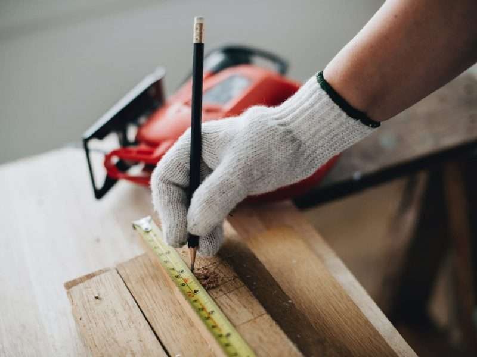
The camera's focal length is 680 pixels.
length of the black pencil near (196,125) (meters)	0.189
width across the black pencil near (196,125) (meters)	0.007
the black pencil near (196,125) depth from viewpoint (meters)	0.511
